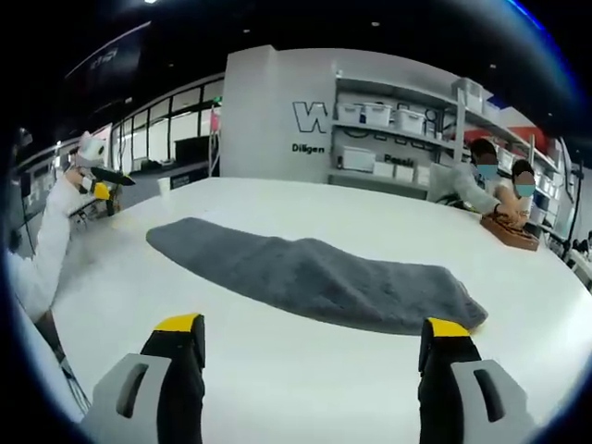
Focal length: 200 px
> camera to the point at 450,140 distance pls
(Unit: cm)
Its depth is about 200.7cm.
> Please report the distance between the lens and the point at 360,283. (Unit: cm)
Approximately 30.6cm.
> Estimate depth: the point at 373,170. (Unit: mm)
2186mm or so.
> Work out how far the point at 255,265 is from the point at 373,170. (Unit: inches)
That's roughly 86.3in.
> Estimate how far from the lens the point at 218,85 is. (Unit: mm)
Maybe 2694mm.
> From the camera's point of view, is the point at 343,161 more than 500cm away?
No.
